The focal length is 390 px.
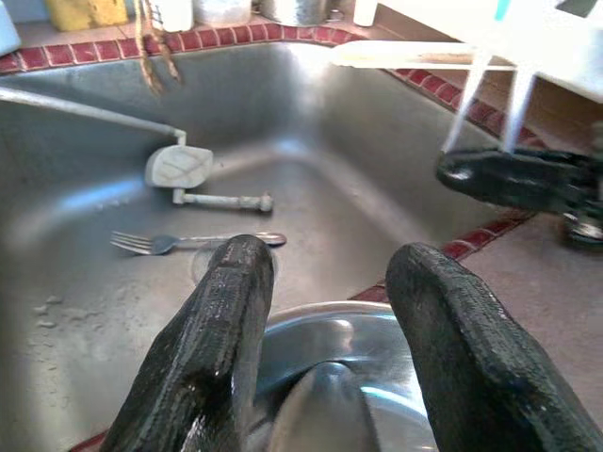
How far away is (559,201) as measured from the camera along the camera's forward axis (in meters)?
0.17

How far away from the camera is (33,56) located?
321 millimetres

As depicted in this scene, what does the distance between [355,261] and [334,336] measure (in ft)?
0.89

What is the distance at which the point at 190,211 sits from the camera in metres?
0.42

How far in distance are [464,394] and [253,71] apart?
1.435ft

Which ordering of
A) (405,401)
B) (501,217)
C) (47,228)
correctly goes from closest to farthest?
(405,401), (501,217), (47,228)

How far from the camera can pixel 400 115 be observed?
0.40 m

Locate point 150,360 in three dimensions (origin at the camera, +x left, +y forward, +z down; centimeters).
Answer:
(2.5, 6.2, 2.2)

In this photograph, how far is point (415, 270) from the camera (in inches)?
3.50

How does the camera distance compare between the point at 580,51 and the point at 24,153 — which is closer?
the point at 580,51

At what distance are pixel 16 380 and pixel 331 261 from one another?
283 millimetres

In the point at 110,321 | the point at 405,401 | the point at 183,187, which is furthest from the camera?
the point at 183,187

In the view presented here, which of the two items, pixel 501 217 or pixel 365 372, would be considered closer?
pixel 365 372

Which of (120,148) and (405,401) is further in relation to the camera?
(120,148)

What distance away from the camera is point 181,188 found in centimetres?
42.6

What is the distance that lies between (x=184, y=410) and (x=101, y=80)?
0.38 meters

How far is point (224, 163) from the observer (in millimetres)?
475

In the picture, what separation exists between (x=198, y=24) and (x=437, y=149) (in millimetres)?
284

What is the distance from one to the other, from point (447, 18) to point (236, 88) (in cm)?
23.3

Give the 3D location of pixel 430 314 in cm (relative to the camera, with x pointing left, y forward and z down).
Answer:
(-2.6, 7.9, 1.9)

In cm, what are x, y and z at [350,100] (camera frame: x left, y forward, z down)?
(-5.4, 43.8, -14.5)

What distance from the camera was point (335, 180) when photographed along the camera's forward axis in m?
0.48

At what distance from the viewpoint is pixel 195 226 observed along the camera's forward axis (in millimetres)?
413
